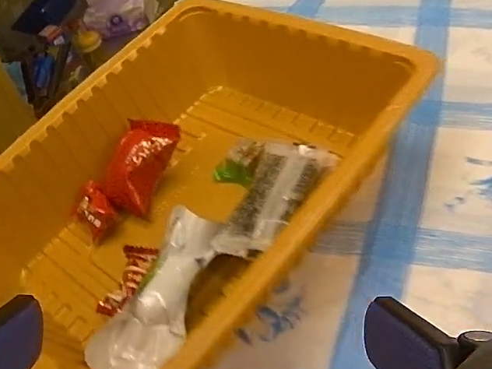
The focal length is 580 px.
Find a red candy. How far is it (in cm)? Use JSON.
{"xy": [142, 155], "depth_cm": 37.6}
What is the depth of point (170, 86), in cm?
43.4
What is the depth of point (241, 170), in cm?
37.4
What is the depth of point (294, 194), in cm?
33.1
